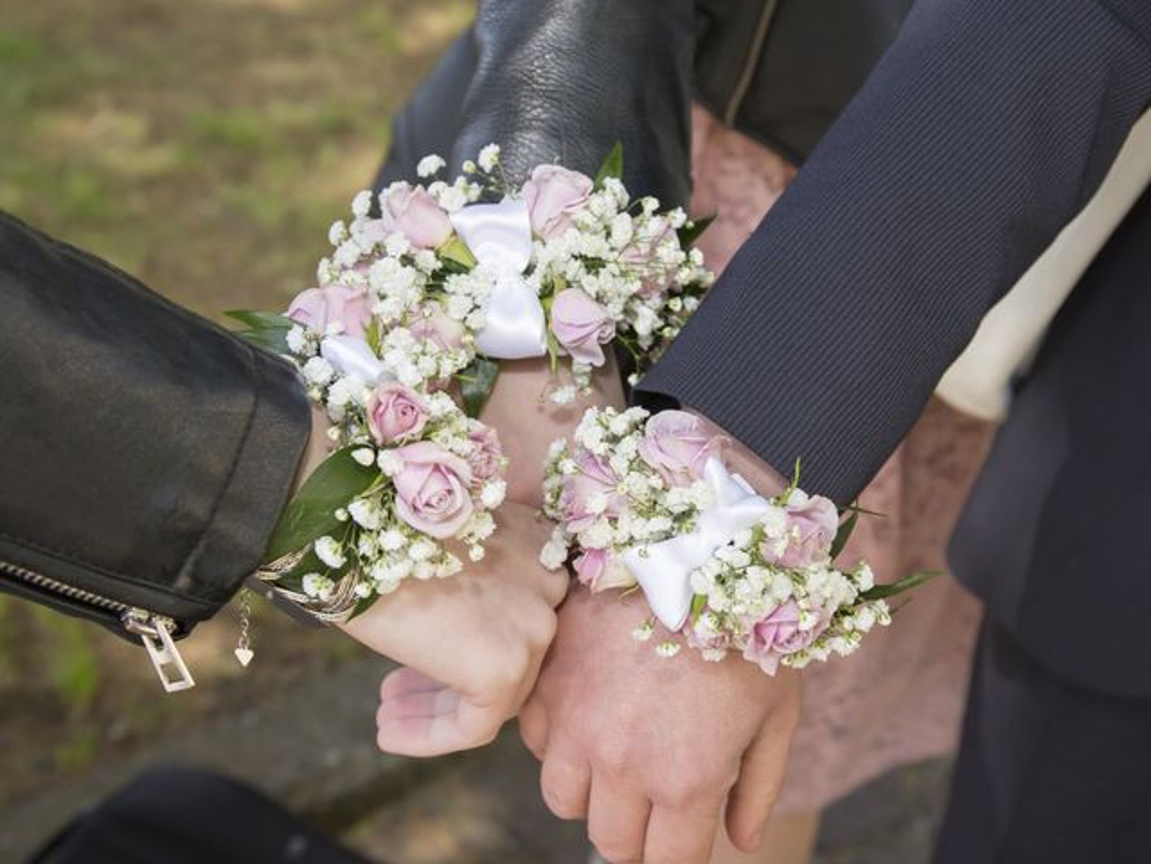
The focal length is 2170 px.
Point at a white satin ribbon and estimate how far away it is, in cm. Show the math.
Pixel: (695, 544)
Edges: (648, 603), (745, 481)
Span in pixels = √((745 − 648)² + (603 − 481)²) = 156 px
Actual span ≈ 5.1 cm
Distance from the camera = focal length × actual span / span in pixels = 2170 × 5.1 / 156 = 70.9 cm
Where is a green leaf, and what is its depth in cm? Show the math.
Pixel: (319, 503)
Edges: (265, 560), (356, 449)
Span in pixels = √((356 − 265)² + (560 − 449)²) = 144 px
Actual span ≈ 4.7 cm
Distance from the camera = focal length × actual span / span in pixels = 2170 × 4.7 / 144 = 70.8 cm
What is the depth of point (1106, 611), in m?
0.816
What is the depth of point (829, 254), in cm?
72.7
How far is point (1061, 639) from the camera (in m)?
0.838
